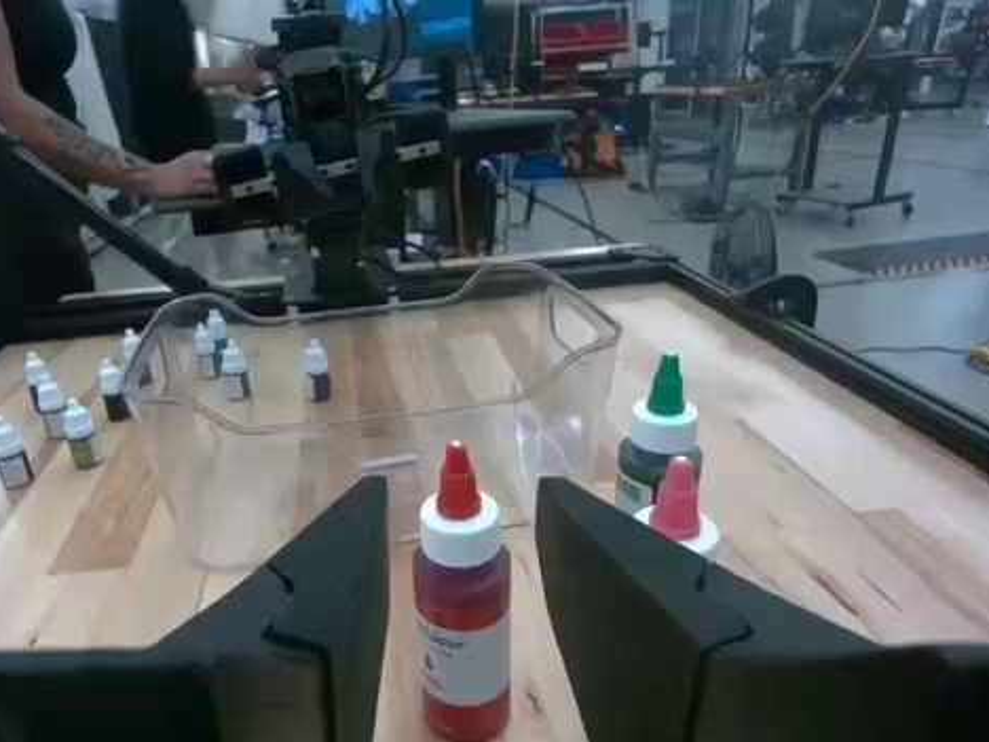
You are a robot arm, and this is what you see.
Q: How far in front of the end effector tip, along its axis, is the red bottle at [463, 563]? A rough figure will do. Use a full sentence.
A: The approach-axis offset between the TCP and the red bottle at [463, 563] is 9 cm.
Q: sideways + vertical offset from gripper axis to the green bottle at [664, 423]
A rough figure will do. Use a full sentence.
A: The in-plane displacement from the gripper axis to the green bottle at [664, 423] amounts to 10 cm right and 6 cm down.
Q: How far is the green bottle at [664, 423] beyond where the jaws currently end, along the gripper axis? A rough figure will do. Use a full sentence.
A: Depth-wise, along the approach, the green bottle at [664, 423] lies in front of the fingers by 17 cm.
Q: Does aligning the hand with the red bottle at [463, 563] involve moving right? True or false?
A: true
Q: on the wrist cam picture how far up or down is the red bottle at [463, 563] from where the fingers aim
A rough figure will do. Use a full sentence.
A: In the tool frame, the red bottle at [463, 563]'s up/down displacement from the approach line is 8 cm down.
